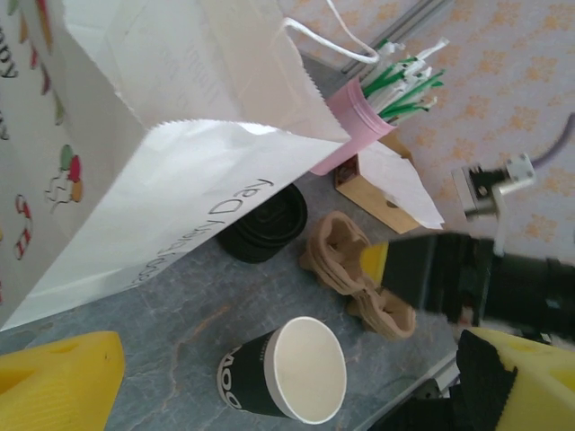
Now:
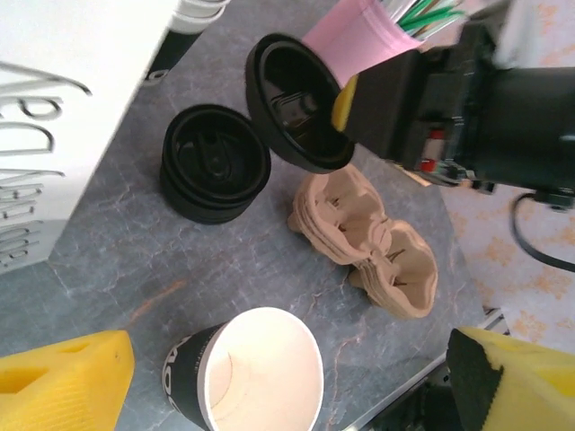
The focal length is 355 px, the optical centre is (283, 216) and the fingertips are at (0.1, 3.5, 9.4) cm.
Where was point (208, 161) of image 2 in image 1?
[258, 212]
